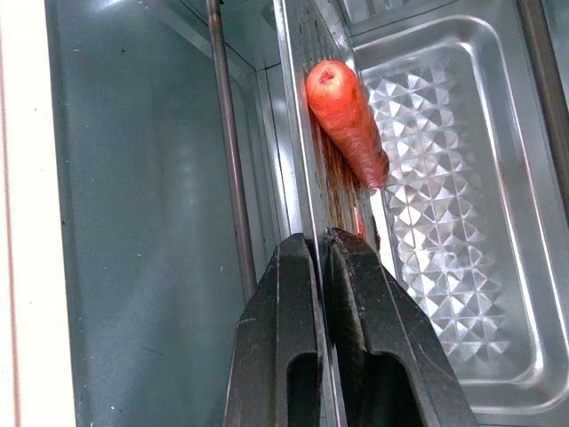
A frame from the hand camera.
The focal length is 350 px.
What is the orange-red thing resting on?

It is resting on a thin metal tray with brown stains.

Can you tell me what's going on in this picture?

A black gripper is at the edge of a thin metal tray holding an orange-red, carrot-like item, inside what looks like a small metal oven with a dimpled panel.

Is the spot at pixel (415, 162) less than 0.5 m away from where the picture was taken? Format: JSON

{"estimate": true}

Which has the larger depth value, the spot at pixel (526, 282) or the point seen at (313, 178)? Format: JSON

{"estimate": "spot at pixel (526, 282)"}

